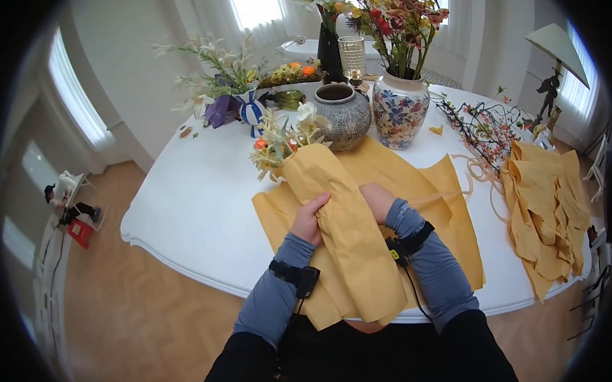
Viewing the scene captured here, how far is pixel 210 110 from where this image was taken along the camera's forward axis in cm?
91.6

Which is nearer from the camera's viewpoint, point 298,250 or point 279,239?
point 298,250

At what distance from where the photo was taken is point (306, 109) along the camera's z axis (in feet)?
1.455

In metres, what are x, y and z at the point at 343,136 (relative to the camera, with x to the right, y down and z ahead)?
(0.103, -0.150, 0.542)

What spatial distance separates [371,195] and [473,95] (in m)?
1.362

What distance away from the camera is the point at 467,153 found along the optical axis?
0.586 m

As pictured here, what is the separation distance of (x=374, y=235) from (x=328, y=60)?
0.849m

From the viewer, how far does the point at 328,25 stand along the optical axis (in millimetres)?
676

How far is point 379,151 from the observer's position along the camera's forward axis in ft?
1.980

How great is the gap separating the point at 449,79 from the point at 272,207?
3.677 meters

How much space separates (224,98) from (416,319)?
1100 millimetres

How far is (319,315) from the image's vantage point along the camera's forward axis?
0.376 meters

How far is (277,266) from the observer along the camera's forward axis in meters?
0.402

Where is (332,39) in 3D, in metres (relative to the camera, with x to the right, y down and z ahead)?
(0.118, -0.698, 0.743)

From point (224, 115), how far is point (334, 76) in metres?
0.564

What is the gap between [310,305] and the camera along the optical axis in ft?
1.287

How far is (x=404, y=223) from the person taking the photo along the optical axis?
0.337 metres

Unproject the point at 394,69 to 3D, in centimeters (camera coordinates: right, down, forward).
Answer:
(25.8, -36.1, 48.2)

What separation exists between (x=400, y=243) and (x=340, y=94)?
0.419m
